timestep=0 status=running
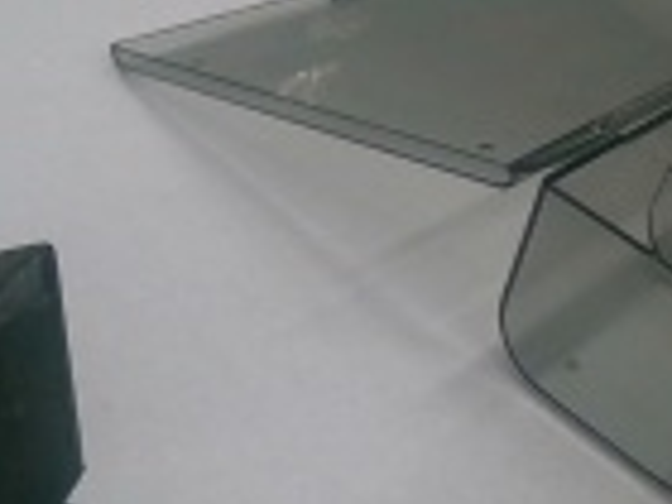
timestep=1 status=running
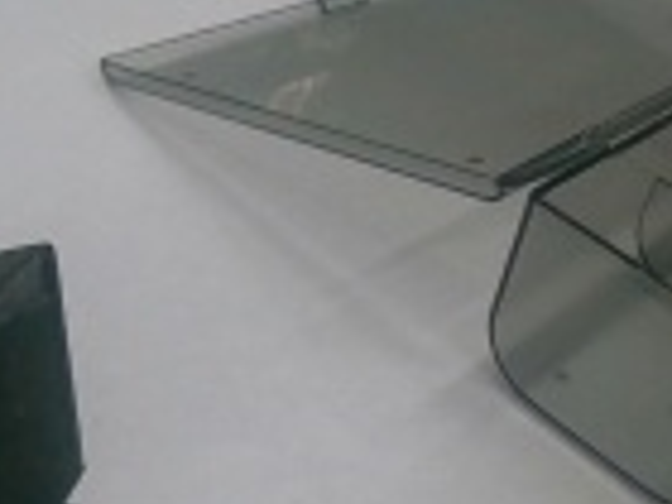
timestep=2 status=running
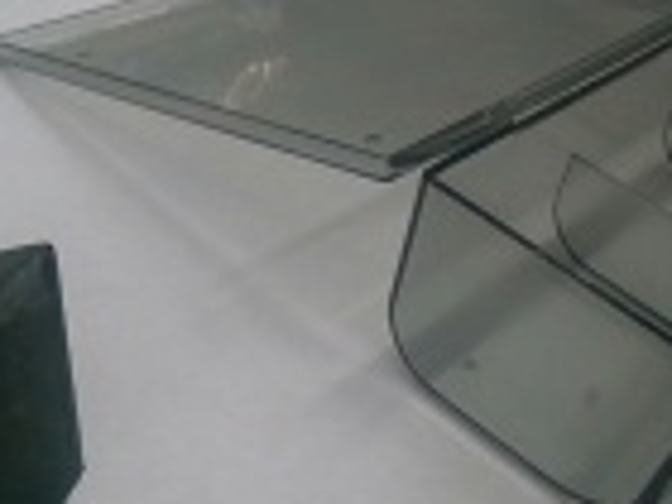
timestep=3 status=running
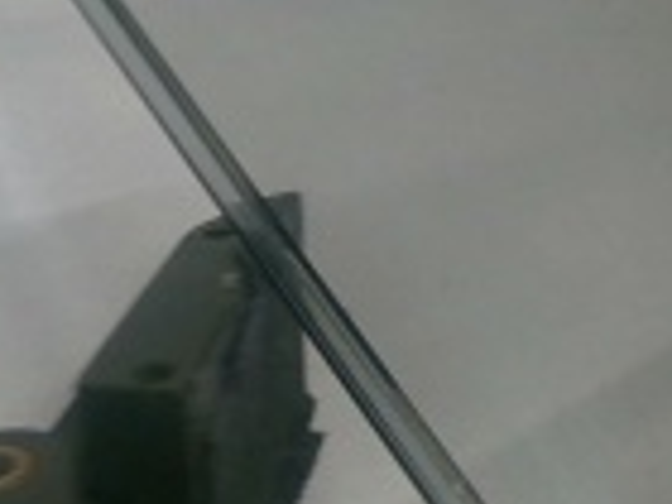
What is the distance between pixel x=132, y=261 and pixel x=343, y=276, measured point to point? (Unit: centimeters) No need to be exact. 2
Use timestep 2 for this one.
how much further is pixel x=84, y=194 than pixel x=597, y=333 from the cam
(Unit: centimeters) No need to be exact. 6
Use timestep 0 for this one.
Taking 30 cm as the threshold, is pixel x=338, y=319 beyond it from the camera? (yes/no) No
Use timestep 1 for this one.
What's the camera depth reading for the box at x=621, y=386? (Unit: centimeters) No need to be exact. 19
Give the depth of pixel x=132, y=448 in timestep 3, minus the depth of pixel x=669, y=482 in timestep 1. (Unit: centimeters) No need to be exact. -13
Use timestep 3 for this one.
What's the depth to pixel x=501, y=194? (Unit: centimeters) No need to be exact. 14
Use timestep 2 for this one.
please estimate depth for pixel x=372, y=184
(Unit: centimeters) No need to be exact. 25
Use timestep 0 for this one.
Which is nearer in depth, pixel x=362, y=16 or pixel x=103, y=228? pixel x=103, y=228
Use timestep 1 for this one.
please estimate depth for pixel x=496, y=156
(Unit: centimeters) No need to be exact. 21
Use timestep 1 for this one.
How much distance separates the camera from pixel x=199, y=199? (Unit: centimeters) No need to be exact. 24
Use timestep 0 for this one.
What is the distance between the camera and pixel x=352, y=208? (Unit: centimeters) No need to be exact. 24
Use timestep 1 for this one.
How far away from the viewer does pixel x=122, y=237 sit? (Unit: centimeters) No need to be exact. 23
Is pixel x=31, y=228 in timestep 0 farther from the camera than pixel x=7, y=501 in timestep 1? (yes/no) Yes
